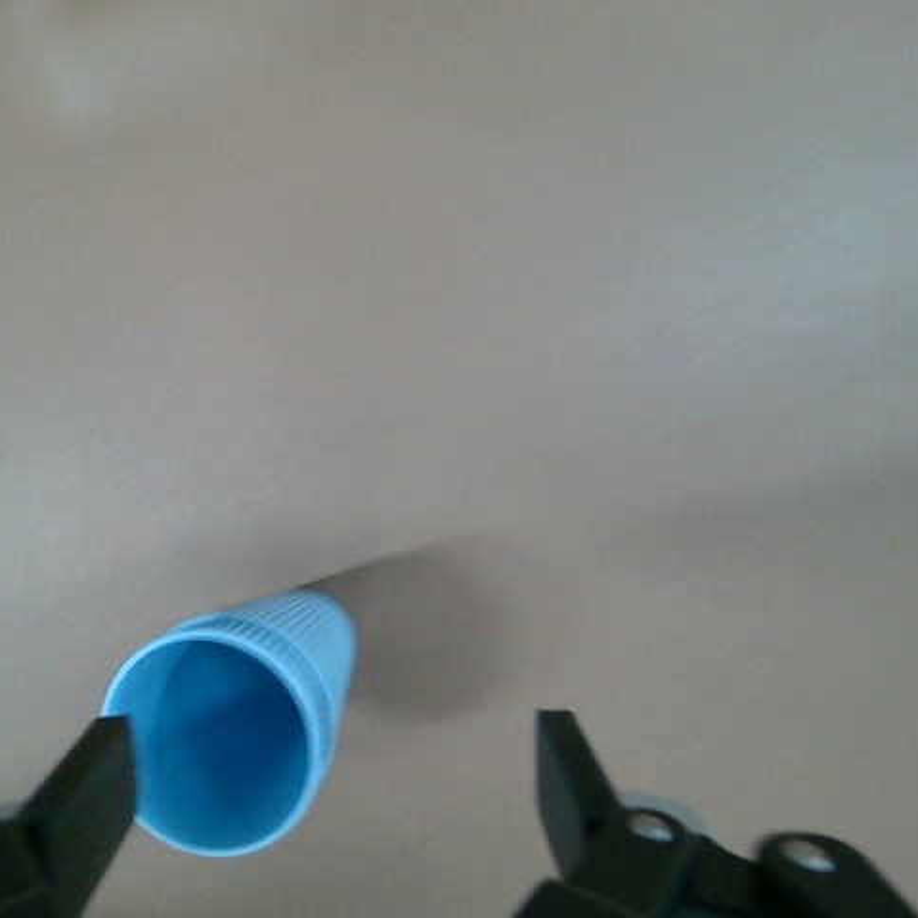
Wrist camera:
- lateral correction for the cup: left
- forward distance from the fingertips along the gripper's pointing direction to the cup: 17.2 centimeters
